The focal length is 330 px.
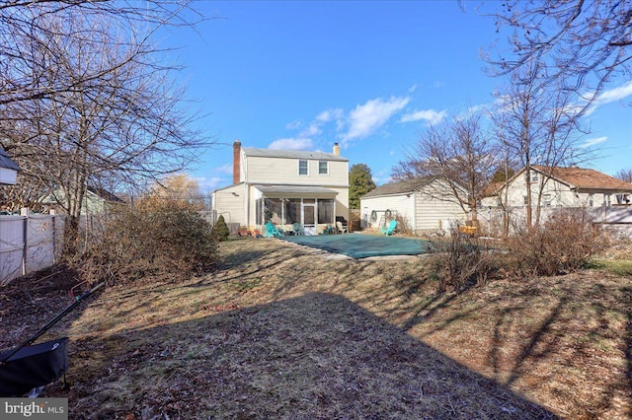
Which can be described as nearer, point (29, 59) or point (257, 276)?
point (29, 59)

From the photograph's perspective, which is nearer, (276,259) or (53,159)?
(53,159)

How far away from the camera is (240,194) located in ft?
66.8

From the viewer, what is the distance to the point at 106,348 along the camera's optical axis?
3.71 m

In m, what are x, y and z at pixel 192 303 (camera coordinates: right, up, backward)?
(-2.13, -1.61, -5.63)

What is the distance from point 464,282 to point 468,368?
9.89 ft

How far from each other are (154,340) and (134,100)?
3.04 m

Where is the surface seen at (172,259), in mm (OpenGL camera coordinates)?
(-3231, -1121, -7352)

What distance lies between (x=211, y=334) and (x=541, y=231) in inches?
246

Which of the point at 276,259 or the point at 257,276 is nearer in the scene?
the point at 257,276

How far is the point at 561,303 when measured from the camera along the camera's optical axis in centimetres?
485

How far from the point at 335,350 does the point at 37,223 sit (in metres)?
7.34

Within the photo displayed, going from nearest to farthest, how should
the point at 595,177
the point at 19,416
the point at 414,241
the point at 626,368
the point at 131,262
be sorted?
the point at 19,416, the point at 626,368, the point at 131,262, the point at 414,241, the point at 595,177

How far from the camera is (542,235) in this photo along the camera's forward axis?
6289mm

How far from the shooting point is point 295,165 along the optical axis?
21344 mm

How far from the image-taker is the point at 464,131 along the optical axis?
48.1 feet

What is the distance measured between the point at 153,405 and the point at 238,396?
2.09ft

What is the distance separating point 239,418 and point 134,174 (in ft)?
16.2

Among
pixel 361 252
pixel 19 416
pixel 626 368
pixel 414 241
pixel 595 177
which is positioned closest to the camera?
pixel 19 416

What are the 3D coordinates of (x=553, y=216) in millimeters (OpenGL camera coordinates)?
(4870, -132, -6703)

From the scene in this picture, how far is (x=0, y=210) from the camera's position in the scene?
8.30 m

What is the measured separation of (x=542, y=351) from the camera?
3.46 meters

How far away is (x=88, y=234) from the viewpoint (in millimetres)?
6770
